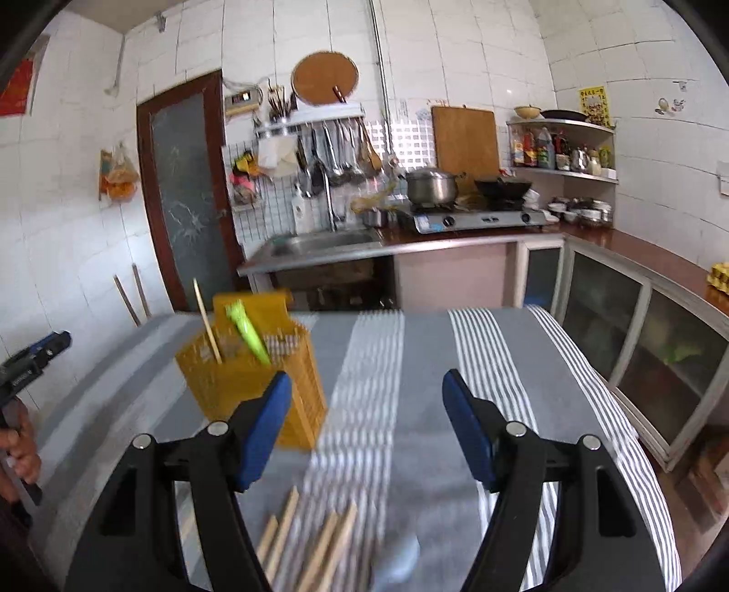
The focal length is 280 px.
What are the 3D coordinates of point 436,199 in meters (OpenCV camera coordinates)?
(0.319, -0.450, 1.177)

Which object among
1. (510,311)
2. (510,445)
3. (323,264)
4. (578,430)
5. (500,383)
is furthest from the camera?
(323,264)

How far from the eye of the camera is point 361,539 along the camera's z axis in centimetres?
18.7

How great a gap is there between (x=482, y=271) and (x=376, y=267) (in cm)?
49.1

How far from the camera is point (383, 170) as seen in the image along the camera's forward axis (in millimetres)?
1437

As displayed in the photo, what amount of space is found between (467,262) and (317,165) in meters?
0.896

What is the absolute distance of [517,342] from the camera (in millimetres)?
422

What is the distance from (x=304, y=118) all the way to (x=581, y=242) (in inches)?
59.83

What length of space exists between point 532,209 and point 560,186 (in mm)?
803

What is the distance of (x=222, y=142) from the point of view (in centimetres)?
127.1

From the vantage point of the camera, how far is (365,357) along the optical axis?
1.464 feet

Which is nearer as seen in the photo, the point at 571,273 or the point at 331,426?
the point at 331,426

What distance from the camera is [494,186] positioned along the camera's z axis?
117.9 centimetres

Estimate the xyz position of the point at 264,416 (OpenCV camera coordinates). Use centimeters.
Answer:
(-3.4, 4.0, 8.5)

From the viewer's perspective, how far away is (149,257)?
1.465 metres

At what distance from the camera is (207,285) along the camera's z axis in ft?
5.333

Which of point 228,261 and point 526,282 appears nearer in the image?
point 526,282
